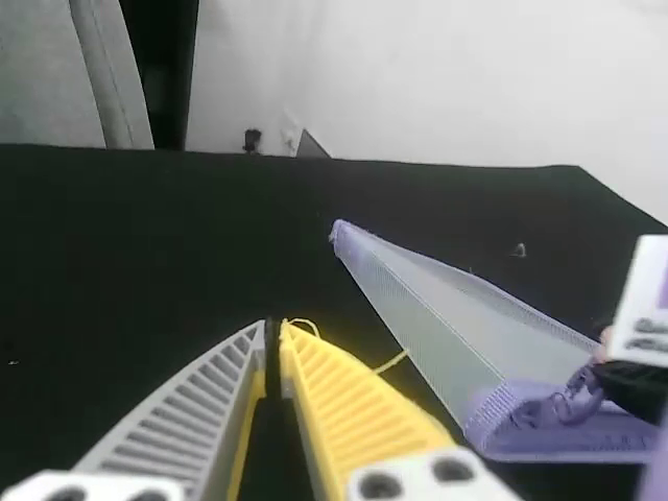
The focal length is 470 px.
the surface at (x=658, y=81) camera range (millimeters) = 570
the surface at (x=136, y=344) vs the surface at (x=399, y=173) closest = surface at (x=136, y=344)
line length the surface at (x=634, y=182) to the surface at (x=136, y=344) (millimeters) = 628
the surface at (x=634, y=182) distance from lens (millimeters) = 611
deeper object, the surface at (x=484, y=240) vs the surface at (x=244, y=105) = surface at (x=244, y=105)
